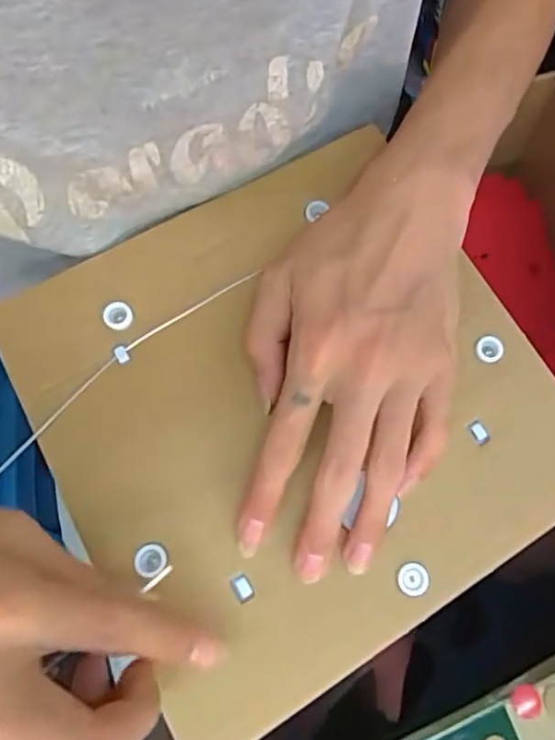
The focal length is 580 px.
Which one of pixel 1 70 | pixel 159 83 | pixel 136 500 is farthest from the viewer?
pixel 136 500

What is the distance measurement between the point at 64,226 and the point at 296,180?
4.60 inches

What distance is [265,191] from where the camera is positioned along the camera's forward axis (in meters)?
0.30

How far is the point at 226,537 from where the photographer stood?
25.7 cm

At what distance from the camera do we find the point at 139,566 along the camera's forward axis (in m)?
0.26

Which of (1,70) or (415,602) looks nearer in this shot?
(1,70)

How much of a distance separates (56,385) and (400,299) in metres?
0.16

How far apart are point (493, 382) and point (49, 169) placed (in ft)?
0.70

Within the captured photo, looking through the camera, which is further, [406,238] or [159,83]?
[406,238]

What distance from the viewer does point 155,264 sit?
0.957 feet

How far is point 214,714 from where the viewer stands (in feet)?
0.79

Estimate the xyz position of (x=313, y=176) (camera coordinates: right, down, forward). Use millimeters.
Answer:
(20, -104, 303)

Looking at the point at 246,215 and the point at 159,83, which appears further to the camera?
the point at 246,215

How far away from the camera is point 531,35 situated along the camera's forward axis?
28.6 cm

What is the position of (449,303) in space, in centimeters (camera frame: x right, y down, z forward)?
(7.8, -3.0, 25.2)

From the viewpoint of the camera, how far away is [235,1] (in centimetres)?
18.4

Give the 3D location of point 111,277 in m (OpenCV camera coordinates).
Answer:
(-0.079, -0.046, 0.290)

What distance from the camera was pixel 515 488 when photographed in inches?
10.02

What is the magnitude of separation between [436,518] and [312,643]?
0.07 m

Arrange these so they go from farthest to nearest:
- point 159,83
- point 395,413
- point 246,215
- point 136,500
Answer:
point 246,215 → point 136,500 → point 395,413 → point 159,83

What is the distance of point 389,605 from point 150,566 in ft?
0.33

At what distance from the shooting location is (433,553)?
9.87 inches

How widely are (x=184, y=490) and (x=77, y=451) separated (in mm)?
52
